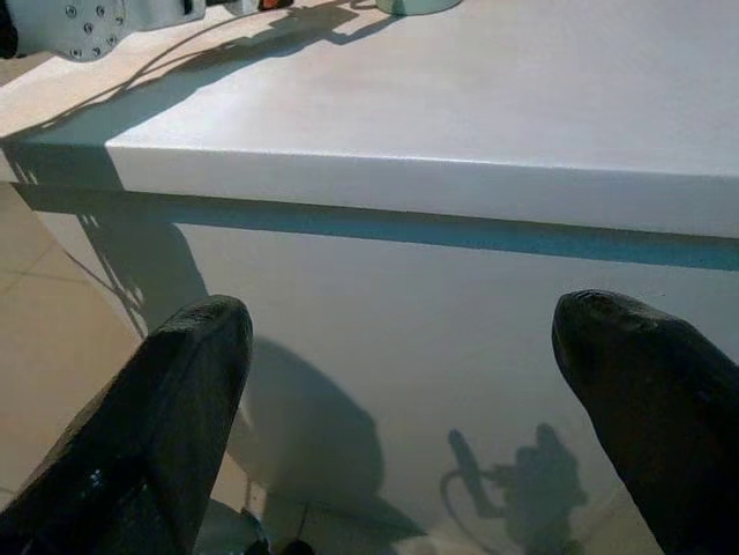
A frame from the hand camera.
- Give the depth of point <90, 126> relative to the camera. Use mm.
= 307
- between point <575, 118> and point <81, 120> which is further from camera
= point <81, 120>
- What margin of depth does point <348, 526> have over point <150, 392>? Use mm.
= 769
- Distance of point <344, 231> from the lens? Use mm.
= 299
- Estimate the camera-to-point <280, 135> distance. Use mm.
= 268
